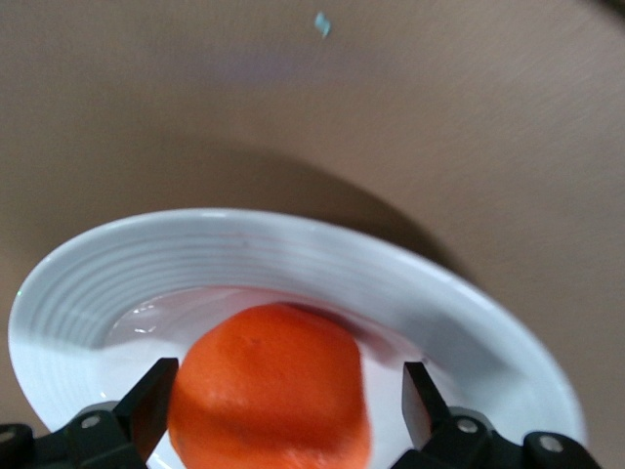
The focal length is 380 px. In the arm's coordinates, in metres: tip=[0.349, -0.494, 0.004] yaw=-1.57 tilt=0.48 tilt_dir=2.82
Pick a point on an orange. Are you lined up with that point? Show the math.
Orange: pixel (269, 386)
Where the gripper would land: (294, 371)
Error right in the picture ≈ 0.001 m
Error up in the picture ≈ 0.036 m (measured in the arm's xy plane; from this camera angle, the point appears below the landing spot)
Picture right, in the arm's axes = (cos(yaw), sin(yaw)) = (cos(-1.57), sin(-1.57)) = (0.001, -1.000)
Picture up, in the arm's axes = (-sin(yaw), cos(yaw)) = (1.000, 0.001)
Move = error right × picture right + error up × picture up = 0.001 × (0.001, -1.000) + 0.036 × (1.000, 0.001) = (0.036, -0.001) m
Goal = tip + move = (0.349, -0.494) + (0.036, -0.001) = (0.385, -0.495) m
Length of the move = √(0.036² + (-0.001)²) = 0.036 m
Lined up (within 0.02 m)? 0.036 ≥ 0.02, so no
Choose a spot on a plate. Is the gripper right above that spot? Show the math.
Plate: pixel (294, 259)
Where the gripper would land: (294, 371)
Error right in the picture ≈ 0.006 m
Error up in the picture ≈ 0.070 m
Picture right, in the arm's axes = (cos(yaw), sin(yaw)) = (cos(-1.57), sin(-1.57)) = (0.001, -1.000)
Picture up, in the arm's axes = (-sin(yaw), cos(yaw)) = (1.000, 0.001)
Move = error right × picture right + error up × picture up = 0.006 × (0.001, -1.000) + 0.070 × (1.000, 0.001) = (0.070, -0.006) m
Goal = tip + move = (0.349, -0.494) + (0.070, -0.006) = (0.419, -0.500) m
Length of the move = √(0.070² + (-0.006)²) = 0.070 m
Lined up (within 0.02 m)? 0.070 ≥ 0.02, so no
